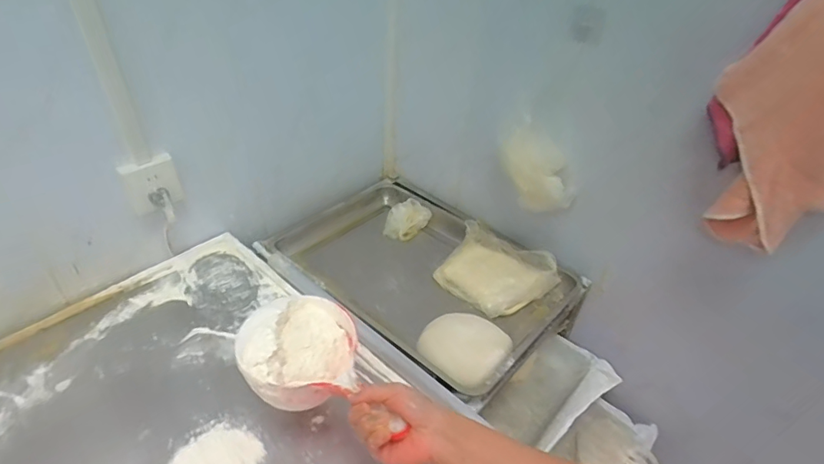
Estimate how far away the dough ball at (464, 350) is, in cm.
86.3
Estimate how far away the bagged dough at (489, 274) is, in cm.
103.7
